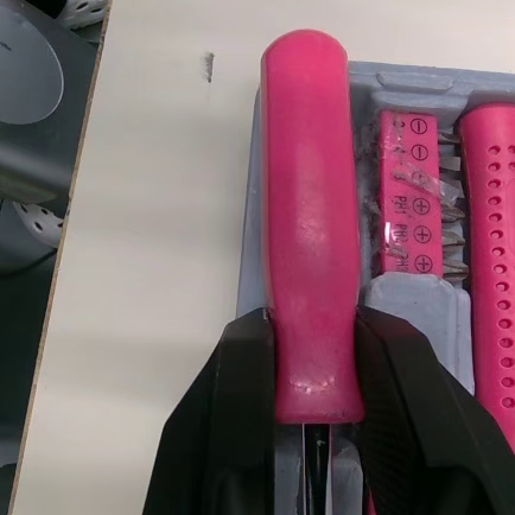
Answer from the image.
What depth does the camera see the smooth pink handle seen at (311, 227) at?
0.091 m

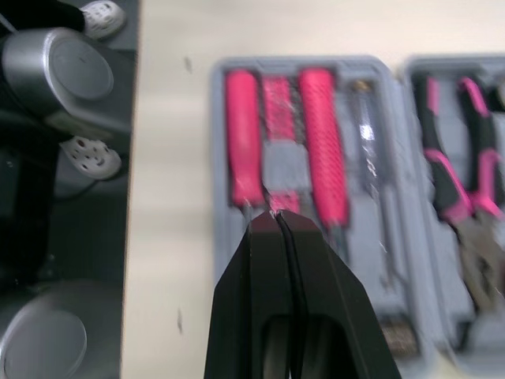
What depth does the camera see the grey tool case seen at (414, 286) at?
0.178 m

